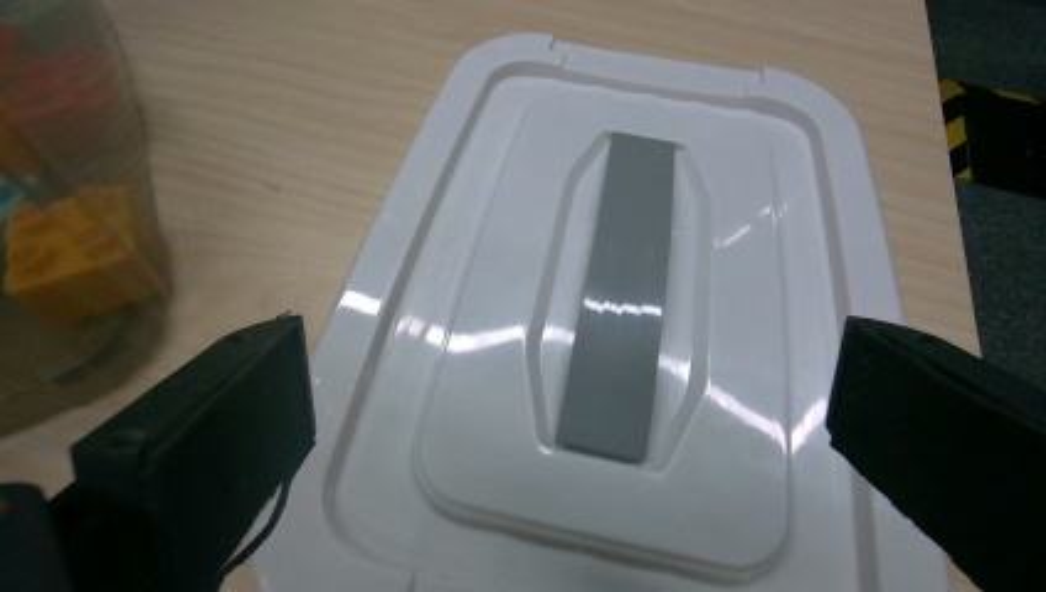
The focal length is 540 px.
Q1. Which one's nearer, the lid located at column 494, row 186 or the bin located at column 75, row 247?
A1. the bin

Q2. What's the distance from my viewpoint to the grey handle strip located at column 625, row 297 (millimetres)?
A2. 165 mm

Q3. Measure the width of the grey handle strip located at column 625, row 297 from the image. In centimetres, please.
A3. 2.4 cm

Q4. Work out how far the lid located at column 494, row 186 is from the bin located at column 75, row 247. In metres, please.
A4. 0.128 m

